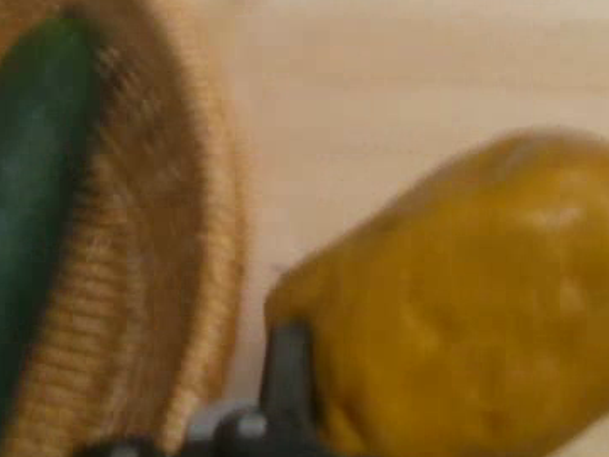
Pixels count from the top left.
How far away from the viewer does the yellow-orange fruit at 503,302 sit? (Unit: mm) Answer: 159 millimetres.
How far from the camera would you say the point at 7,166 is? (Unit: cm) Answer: 28.4 centimetres.
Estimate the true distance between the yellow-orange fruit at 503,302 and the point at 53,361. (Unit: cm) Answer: 17.5 centimetres.
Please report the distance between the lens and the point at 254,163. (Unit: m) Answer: 0.313 metres.
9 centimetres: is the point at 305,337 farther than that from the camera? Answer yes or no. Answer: Yes.
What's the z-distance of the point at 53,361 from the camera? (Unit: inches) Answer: 11.7 inches.
